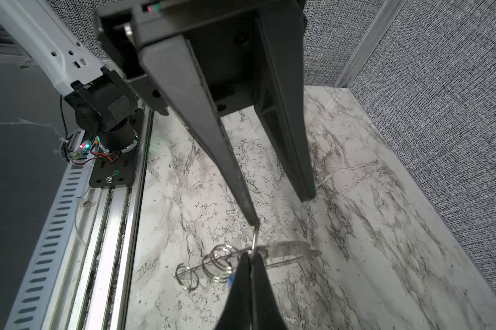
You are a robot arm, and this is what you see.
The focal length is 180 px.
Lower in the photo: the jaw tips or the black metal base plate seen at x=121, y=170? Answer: the jaw tips
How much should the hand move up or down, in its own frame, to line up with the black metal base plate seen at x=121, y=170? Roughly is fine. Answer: down 97 mm
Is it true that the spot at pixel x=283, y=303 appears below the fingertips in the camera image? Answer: yes
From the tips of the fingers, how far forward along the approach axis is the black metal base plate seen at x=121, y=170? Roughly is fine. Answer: 259 mm
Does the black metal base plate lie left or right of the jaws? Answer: left
